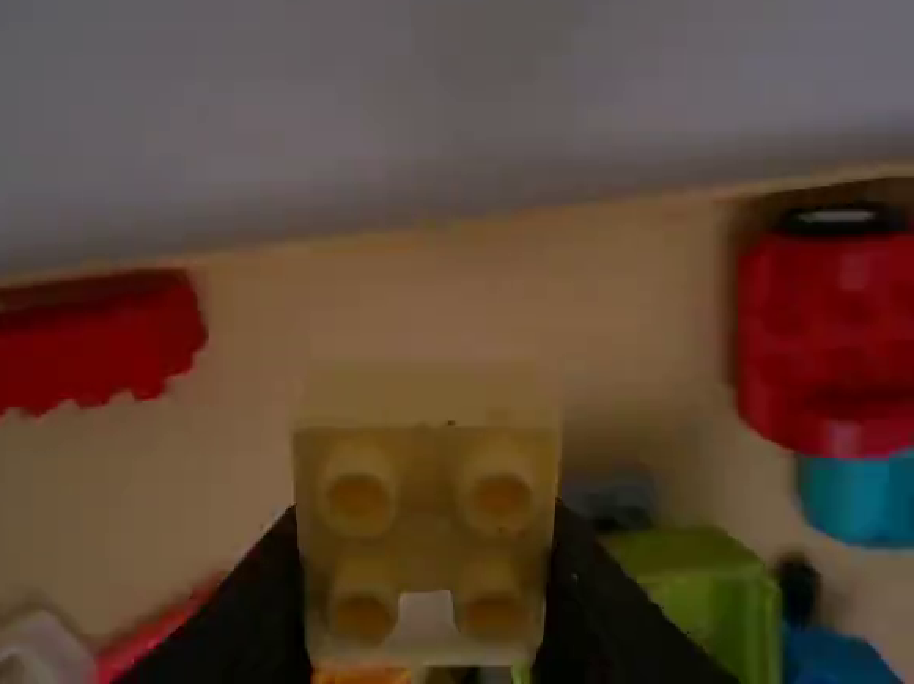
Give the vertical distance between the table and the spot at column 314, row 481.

It's 100 mm up.

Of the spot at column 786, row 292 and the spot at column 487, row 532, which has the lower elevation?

The spot at column 786, row 292 is lower.

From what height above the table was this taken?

It's 166 mm up.

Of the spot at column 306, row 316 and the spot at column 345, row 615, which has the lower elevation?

It's the spot at column 306, row 316.

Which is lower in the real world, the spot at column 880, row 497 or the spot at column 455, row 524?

It's the spot at column 880, row 497.

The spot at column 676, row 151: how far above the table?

Its height is 0 mm.

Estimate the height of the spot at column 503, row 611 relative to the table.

Its height is 100 mm.

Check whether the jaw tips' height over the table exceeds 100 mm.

No

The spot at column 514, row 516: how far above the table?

It's 100 mm up.

